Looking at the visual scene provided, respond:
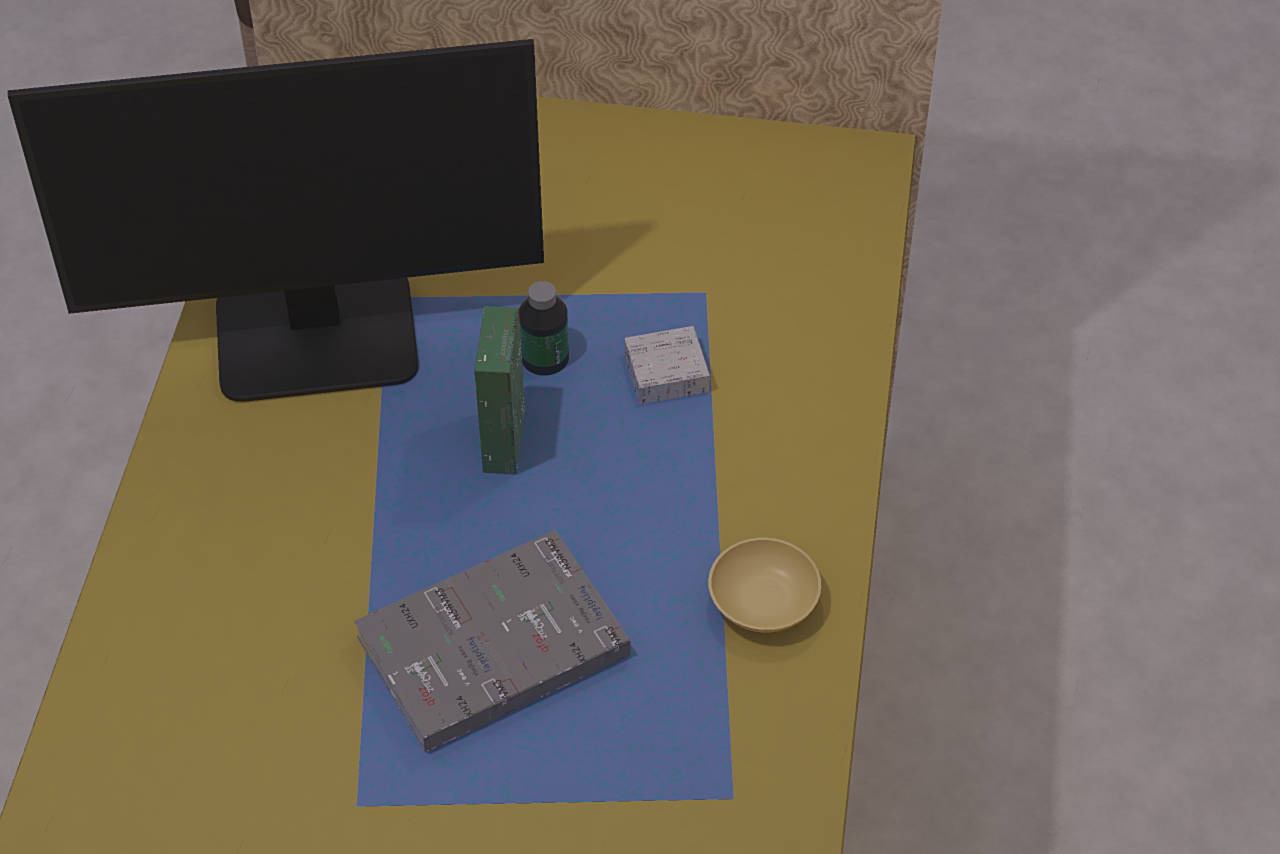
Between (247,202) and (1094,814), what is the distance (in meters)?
1.346

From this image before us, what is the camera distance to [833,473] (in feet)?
8.342

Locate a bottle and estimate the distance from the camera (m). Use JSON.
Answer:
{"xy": [544, 330], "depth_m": 2.570}

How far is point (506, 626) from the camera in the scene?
2384 mm

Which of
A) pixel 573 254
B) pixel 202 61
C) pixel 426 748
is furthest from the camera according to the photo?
pixel 202 61

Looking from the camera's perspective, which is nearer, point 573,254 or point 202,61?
point 573,254

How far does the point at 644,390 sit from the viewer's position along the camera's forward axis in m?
2.585

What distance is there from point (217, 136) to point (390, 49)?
0.527m

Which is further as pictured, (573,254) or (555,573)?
(573,254)

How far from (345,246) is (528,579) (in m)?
0.427

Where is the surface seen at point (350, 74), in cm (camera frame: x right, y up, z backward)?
(-28.9, 35.2, -236.5)

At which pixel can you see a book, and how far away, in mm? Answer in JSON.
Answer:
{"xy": [491, 639], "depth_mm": 2375}

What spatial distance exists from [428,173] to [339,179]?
0.093 m

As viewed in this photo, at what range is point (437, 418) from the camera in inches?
101.98

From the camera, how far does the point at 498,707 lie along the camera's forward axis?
7.660 feet

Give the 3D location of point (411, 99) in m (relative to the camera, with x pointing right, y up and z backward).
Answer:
(-0.232, 0.333, -2.403)

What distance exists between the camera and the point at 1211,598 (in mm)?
3234

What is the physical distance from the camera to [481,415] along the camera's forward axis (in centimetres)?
246.6

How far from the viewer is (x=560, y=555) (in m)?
2.440
